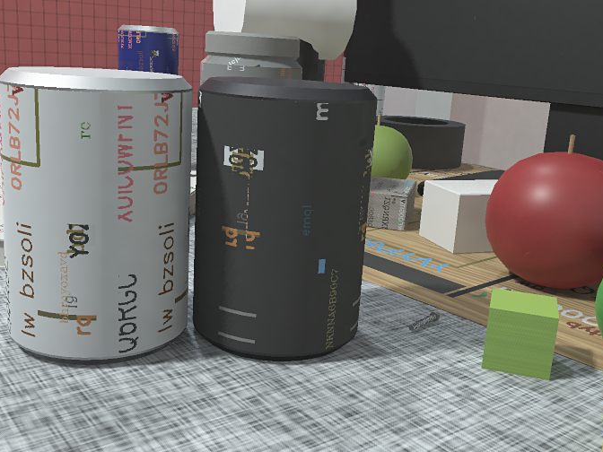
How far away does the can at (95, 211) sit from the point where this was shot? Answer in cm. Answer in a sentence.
The can at (95, 211) appears at a camera distance of 25.3 cm.
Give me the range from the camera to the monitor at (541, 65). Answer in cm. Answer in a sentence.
The monitor at (541, 65) is at a depth of 61.8 cm.
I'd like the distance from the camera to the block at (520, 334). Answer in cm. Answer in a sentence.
The camera is separated from the block at (520, 334) by 28.3 cm.
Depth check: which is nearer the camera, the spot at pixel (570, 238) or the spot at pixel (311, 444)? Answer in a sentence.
Comparing how far the spot at pixel (570, 238) and the spot at pixel (311, 444) are from the camera, the nearer is the spot at pixel (311, 444).
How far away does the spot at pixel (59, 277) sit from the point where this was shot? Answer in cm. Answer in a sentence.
The spot at pixel (59, 277) lies at roughly 25.9 cm from the camera.
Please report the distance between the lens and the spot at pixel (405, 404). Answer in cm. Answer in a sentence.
The camera is separated from the spot at pixel (405, 404) by 25.6 cm.
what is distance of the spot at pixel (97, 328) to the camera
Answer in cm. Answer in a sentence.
The spot at pixel (97, 328) is at a depth of 26.4 cm.
